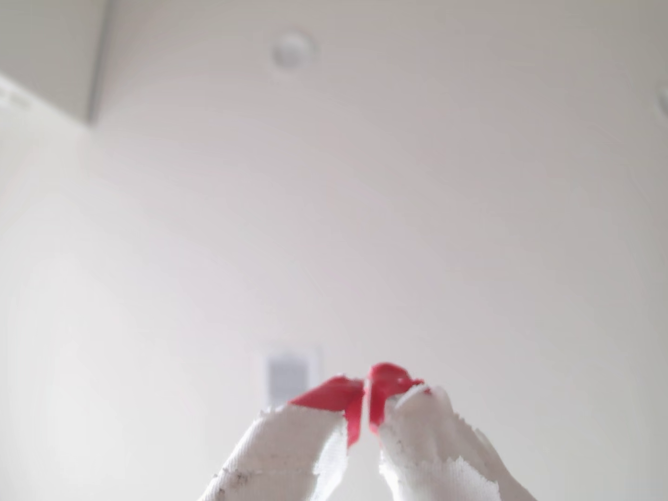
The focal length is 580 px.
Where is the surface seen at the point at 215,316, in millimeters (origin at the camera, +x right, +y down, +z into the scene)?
(-241, 134, 1144)

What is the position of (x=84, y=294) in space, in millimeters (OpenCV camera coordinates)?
(-541, 94, 1142)

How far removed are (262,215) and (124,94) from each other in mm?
420

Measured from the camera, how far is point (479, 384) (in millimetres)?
1129

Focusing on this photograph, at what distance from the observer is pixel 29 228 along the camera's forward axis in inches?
44.90

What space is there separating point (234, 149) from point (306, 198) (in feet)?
0.59

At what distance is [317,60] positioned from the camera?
1.15 meters

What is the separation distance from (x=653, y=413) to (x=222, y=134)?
116.7 centimetres

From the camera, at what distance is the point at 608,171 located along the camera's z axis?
3.664 ft

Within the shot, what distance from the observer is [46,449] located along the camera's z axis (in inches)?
44.54

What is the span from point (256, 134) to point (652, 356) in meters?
1.01

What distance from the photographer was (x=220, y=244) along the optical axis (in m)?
1.15

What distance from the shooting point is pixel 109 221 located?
3.759ft

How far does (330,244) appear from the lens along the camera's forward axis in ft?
3.76

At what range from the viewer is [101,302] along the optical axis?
3.745 ft

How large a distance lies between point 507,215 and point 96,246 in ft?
2.85

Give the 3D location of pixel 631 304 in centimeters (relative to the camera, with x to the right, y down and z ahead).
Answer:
(66.2, 11.5, 110.6)

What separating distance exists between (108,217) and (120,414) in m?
0.43
